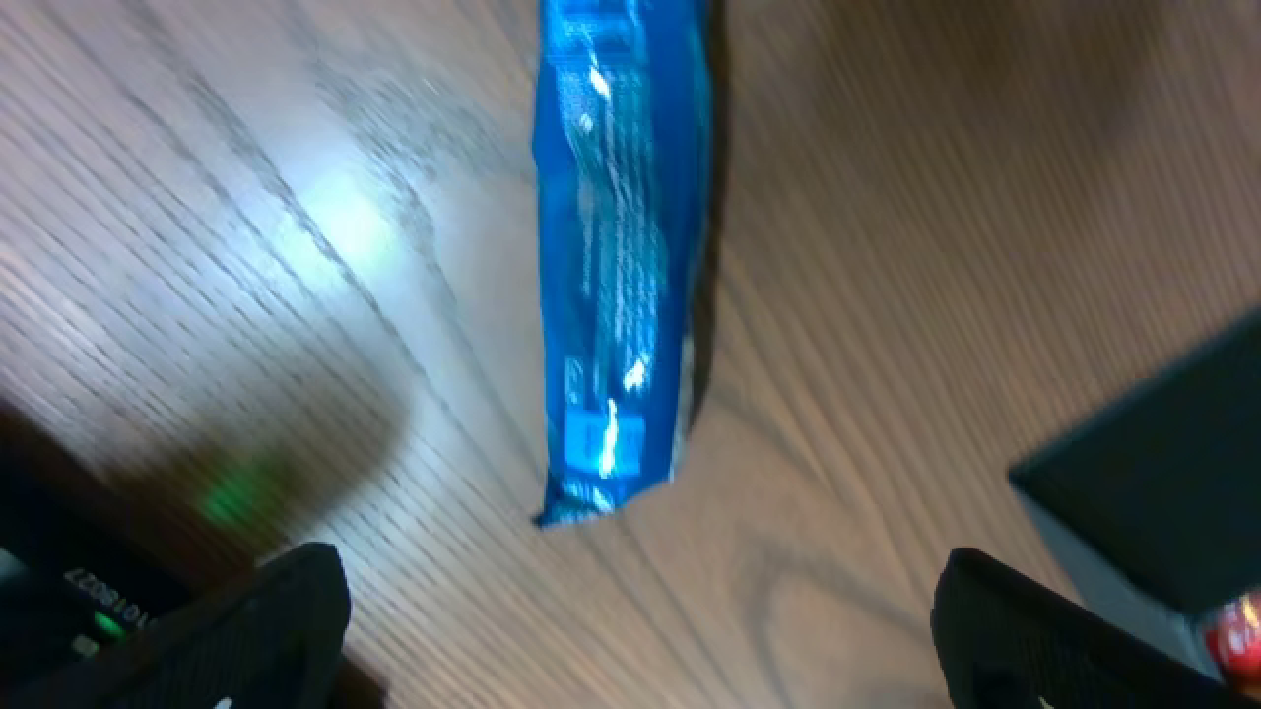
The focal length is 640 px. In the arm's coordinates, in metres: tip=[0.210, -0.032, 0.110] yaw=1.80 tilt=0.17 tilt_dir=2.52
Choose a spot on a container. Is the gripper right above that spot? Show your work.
Container: at (1163, 491)
Spot straight below the gripper: (593, 375)
Offset right in the image ~ 0.199 m
Offset up in the image ~ -0.054 m
Image right, in the arm's axes = (cos(yaw), sin(yaw)) = (cos(1.80), sin(1.80)) = (-0.227, 0.974)
Image up, in the arm's axes = (-sin(yaw), cos(yaw)) = (-0.974, -0.227)
Move = offset right * image right + offset up * image up = 0.199 * (-0.227, 0.974) + (-0.054) * (-0.974, -0.227) = (0.007, 0.206) m
Target = tip + move = (0.210, -0.032) + (0.007, 0.206) = (0.217, 0.174) m
Length of the move = sqrt(0.007**2 + 0.206**2) = 0.206 m
Lined up (within 0.02 m)? 0.206 >= 0.02, so no
